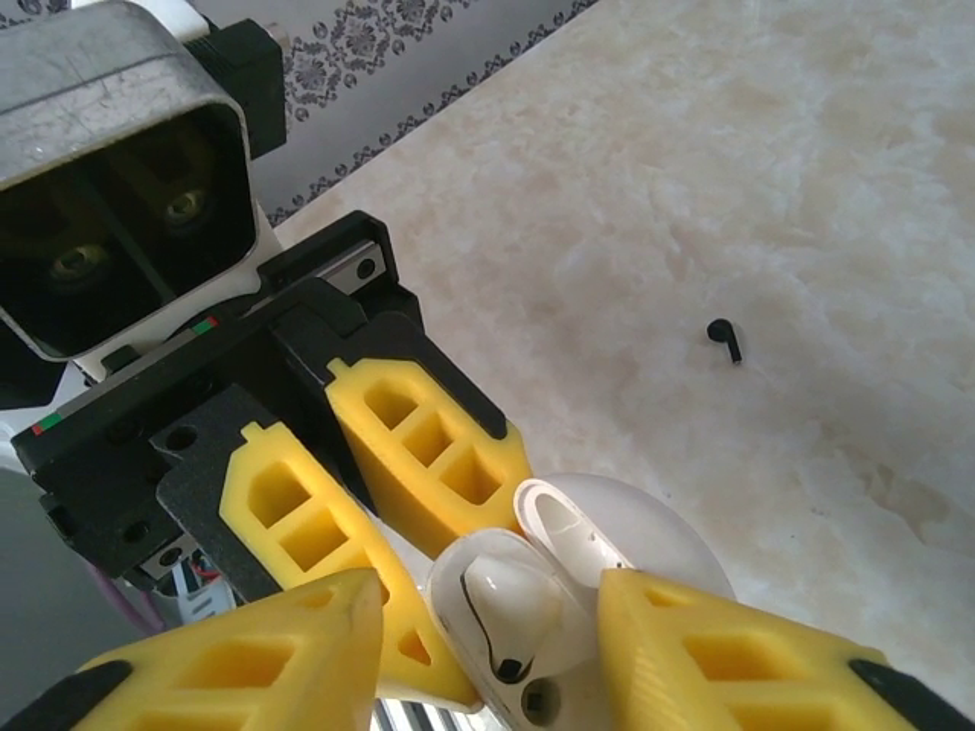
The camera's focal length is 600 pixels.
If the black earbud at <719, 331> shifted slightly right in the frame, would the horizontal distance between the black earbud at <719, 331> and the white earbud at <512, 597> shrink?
No
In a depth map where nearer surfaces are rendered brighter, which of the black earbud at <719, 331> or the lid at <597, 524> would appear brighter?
The lid
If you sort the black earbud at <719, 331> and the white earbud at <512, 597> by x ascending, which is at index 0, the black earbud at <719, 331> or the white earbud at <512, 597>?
The white earbud
